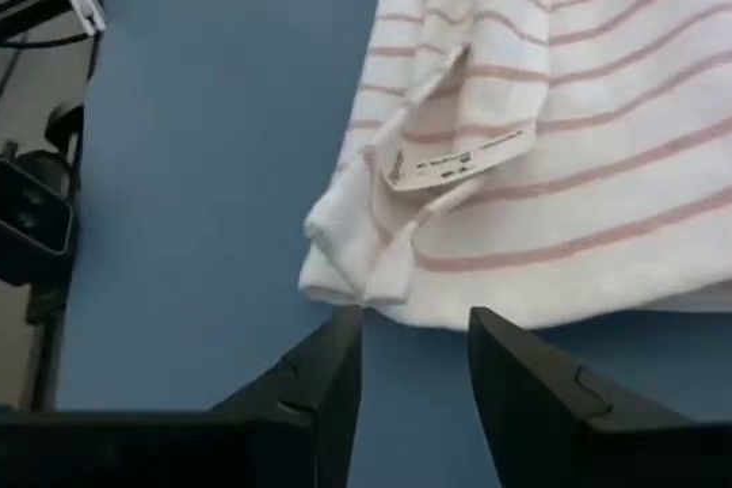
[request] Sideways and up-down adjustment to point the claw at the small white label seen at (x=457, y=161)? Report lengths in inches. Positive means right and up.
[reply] 1, 1
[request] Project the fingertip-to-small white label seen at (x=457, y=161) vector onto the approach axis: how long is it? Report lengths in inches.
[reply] 3
